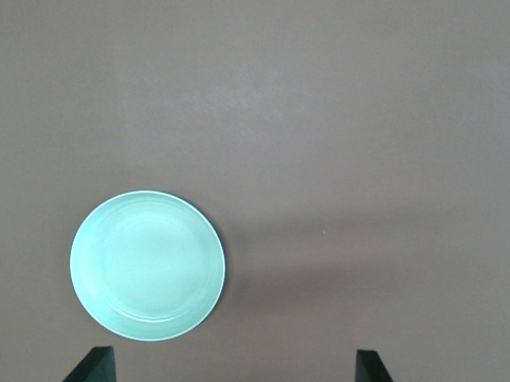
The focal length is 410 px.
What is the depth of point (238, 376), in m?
0.57
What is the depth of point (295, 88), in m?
0.52
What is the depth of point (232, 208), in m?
0.54
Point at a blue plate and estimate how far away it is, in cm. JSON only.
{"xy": [147, 254], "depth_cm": 54.3}
